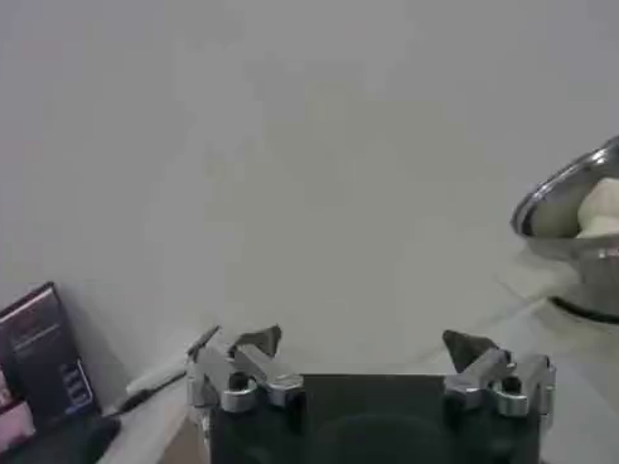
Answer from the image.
Let me know whether the spot at x=615, y=203 is farther from the camera than 200 mm. Yes
Using depth, how far is the point at x=11, y=367 from the spot at x=129, y=259? No need to be exact. About 309 mm
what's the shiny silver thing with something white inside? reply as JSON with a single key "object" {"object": "metal bowl"}
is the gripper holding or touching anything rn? No, nothing visible between the jaws
What's the front-to-back distance from the spot at x=590, y=191 to the point at x=11, y=367, relative to the camera? No need to be exact. About 386 mm
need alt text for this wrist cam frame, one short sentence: A robot gripper's open jaws in front of a plain pale wall, with a shiny metal container at the right and a dark printed box or panel at the left.
what's the gap in depth from the spot at x=501, y=30 to the spot at x=173, y=318
No need to be exact. About 195 mm
